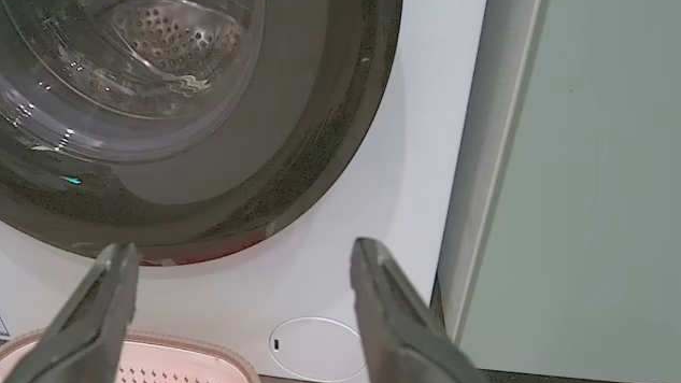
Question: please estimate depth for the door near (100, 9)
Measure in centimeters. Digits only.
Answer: 42.6

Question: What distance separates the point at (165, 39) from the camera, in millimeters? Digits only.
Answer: 440

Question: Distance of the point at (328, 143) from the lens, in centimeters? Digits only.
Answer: 40.7

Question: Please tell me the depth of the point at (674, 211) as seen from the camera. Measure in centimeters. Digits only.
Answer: 49.2

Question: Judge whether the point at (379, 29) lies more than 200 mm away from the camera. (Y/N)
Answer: Y.

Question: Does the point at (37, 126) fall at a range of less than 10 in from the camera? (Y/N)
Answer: N.

